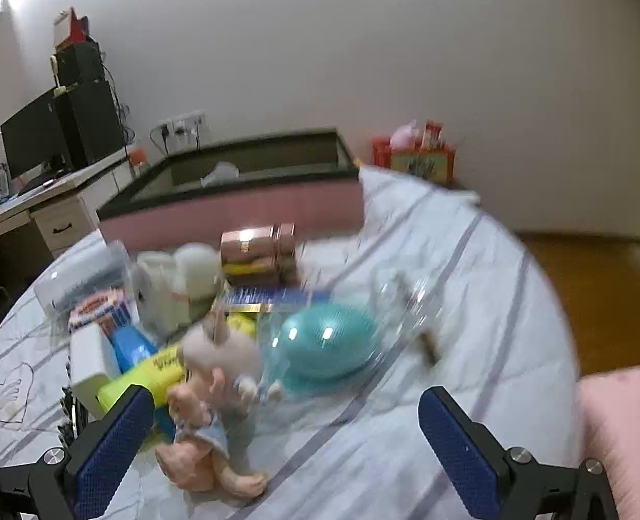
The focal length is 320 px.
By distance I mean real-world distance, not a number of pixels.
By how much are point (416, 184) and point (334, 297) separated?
0.244m

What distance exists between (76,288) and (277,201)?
19.3 centimetres

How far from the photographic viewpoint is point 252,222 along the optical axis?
294 millimetres

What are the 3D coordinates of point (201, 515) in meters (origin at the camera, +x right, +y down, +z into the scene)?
(-0.046, 0.103, 0.091)

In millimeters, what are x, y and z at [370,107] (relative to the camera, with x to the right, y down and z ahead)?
(237, -685, 1291)

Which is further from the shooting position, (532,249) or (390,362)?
(532,249)

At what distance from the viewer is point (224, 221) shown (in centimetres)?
29.2

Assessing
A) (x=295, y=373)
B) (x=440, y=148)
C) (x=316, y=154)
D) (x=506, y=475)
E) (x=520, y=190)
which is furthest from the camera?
(x=520, y=190)

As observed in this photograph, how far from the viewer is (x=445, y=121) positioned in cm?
131.9

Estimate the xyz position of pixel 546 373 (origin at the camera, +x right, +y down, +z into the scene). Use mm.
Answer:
(132, 58, 138)

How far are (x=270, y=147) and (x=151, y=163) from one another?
1.184m

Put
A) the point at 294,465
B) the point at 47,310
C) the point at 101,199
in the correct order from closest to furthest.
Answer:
1. the point at 294,465
2. the point at 47,310
3. the point at 101,199

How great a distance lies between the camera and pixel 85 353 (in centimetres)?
13.0

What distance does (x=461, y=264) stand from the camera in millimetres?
233

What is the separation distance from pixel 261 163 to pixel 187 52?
3.617 ft

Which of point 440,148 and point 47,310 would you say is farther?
point 440,148

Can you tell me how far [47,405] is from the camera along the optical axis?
5.21 inches

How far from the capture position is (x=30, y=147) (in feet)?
3.413

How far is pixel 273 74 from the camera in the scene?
1.196 metres

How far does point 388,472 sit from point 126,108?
1.662 meters

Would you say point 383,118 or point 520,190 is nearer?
point 383,118

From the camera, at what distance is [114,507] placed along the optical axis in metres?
0.087

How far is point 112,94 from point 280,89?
80.8 centimetres
